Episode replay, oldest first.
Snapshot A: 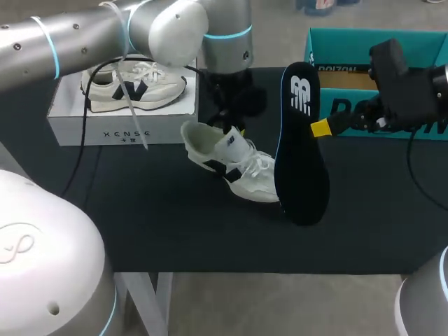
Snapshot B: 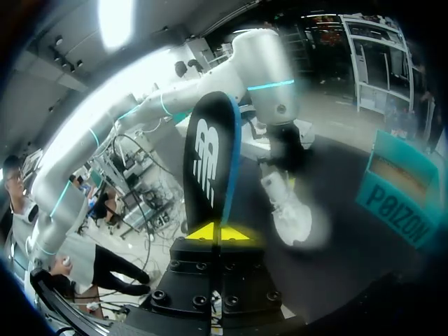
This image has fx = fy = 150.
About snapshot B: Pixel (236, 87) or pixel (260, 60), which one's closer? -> Pixel (260, 60)
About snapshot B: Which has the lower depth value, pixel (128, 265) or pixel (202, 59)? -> Pixel (128, 265)
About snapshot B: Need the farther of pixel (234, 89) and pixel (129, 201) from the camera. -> Pixel (129, 201)
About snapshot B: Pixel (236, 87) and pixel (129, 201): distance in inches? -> 79.5 inches
